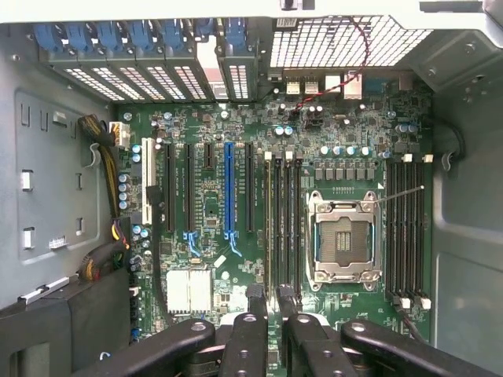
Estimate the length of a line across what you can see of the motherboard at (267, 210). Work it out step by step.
Physical size ≈ 31.8 cm
Edge pixels: (121, 211), (430, 209)
Size in the image = √((430 − 121)² + (211 − 209)²) = 309 px
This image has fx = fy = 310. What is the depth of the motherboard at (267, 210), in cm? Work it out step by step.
Distance = focal length × physical size ÷ size in the image = 310 × 31.8 ÷ 309 = 31.9 cm
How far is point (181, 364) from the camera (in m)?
0.09
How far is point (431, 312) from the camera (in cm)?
31.4
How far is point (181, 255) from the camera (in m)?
0.32
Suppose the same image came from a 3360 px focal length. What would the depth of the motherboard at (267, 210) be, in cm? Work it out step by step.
Distance = focal length × physical size ÷ size in the image = 3360 × 31.8 ÷ 309 = 345.8 cm
